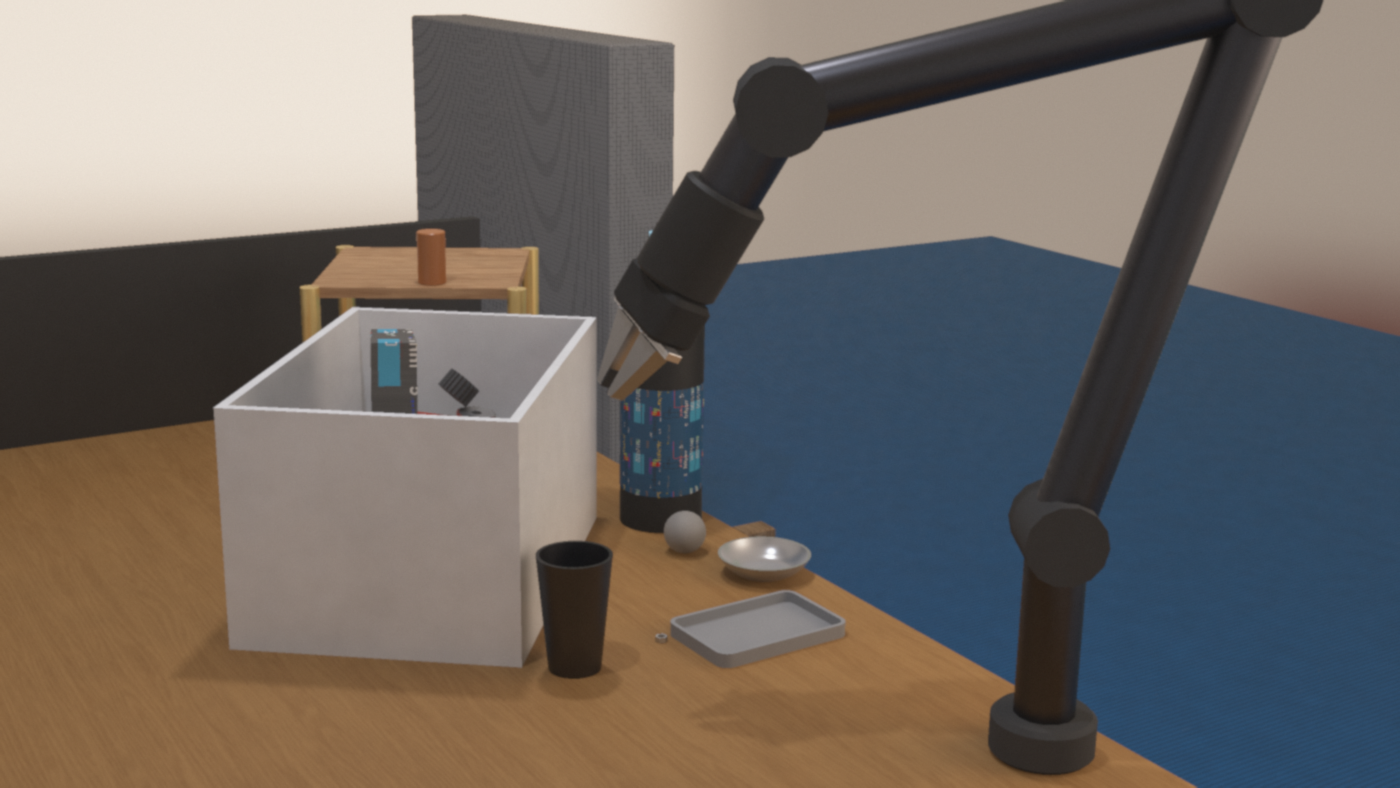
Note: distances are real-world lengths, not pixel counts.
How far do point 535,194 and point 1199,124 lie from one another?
2.107 meters

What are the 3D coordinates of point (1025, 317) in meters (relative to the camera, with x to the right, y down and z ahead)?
(1.206, -0.283, 6.280)

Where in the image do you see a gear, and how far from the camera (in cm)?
(458, 387), 168.0 cm

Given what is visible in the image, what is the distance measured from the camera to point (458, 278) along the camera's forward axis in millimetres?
1872

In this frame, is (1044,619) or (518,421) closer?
(1044,619)

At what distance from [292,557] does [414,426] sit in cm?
16.5

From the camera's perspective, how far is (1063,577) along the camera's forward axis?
1247 mm

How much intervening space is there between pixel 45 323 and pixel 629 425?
750mm

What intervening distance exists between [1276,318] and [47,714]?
5670 millimetres

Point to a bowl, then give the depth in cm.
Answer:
(764,558), 169.5 cm

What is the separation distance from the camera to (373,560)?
144.4 cm

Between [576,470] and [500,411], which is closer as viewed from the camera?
[576,470]

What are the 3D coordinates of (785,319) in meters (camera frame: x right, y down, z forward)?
(0.312, -0.272, 6.190)

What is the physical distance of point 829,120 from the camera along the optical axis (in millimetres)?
1161

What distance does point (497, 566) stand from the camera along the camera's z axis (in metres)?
1.432

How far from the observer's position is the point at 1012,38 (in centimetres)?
114.6

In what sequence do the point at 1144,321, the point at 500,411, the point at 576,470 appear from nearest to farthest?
1. the point at 1144,321
2. the point at 576,470
3. the point at 500,411

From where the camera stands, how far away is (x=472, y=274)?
1.894 meters

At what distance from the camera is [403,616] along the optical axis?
57.28 inches
